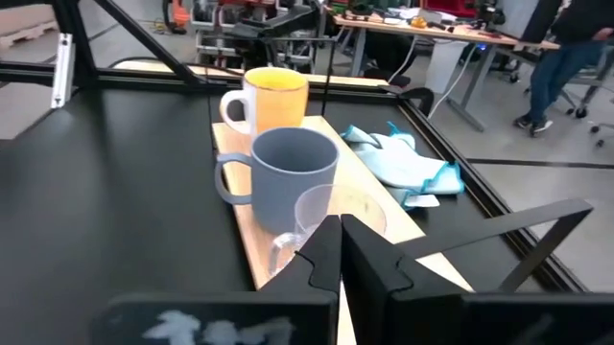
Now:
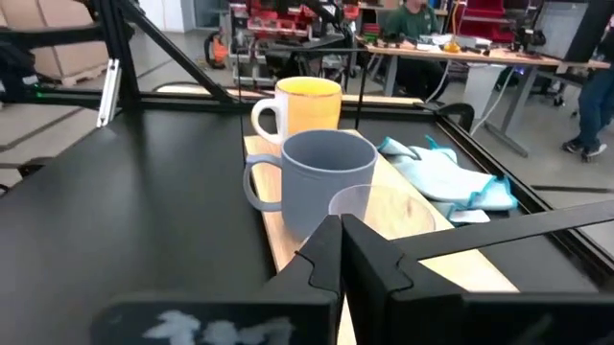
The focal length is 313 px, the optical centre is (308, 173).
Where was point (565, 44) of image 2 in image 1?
[522, 24]
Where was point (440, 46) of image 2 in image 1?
[408, 21]
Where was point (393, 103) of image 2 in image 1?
[359, 85]
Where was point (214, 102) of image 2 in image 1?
[179, 81]
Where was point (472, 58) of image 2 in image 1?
[437, 35]
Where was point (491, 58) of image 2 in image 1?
[455, 35]
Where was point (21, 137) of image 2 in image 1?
out of view
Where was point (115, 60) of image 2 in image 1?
[67, 35]
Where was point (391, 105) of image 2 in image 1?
[357, 88]
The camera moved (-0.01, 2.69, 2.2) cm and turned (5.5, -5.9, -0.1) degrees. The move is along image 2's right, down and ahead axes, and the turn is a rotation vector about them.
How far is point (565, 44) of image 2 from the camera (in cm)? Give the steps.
In image 1: (522, 24)
Lens distortion: small
With the camera's turn undone = (522, 24) rotated by (-5.5, 5.9, 0.1) degrees = (563, 50)
Shift in y = 50 − 44 = 6 px, too small to triangulate
Depth ≈ 208.7 cm
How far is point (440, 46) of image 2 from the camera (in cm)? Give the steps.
In image 1: (408, 21)
Lens distortion: small
With the camera's turn undone = (408, 21) rotated by (-5.5, 5.9, 0.1) degrees = (440, 52)
Shift in y = 52 − 46 = 6 px, too small to triangulate
Depth ≈ 222.8 cm
